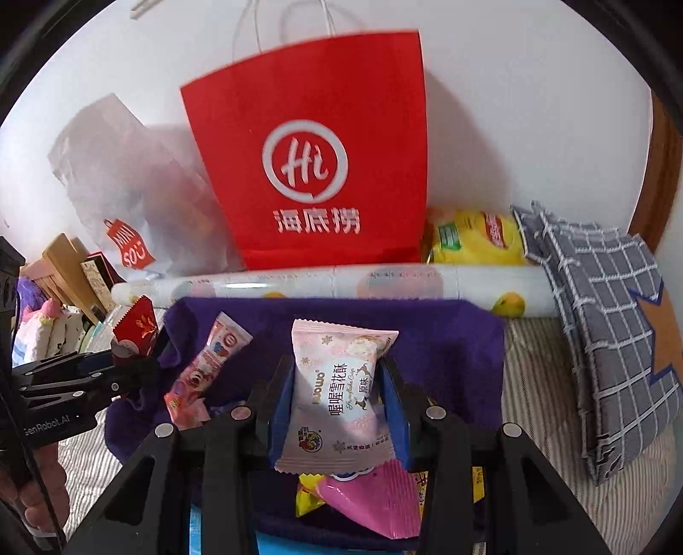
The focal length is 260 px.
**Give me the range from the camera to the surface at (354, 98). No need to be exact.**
Roughly 17 cm.

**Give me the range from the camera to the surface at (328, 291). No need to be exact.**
Roughly 26 cm.

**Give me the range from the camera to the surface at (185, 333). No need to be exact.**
Roughly 27 cm.

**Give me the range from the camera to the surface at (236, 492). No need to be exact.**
Roughly 5 cm.

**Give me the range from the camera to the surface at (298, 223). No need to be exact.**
Roughly 27 cm.

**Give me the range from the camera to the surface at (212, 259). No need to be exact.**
Roughly 33 cm.

